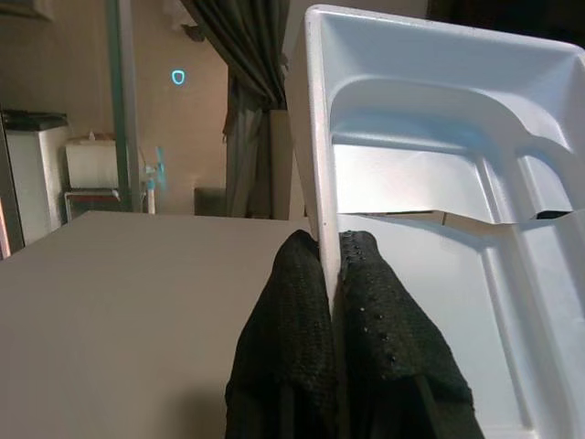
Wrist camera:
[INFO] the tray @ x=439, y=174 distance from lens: 13.8 centimetres
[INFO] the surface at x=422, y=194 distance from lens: 13.5 centimetres
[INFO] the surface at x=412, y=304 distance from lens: 6.5 centimetres
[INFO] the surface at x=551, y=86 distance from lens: 13.2 centimetres
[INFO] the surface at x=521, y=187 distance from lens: 13.6 centimetres
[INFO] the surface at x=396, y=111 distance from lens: 13.3 centimetres
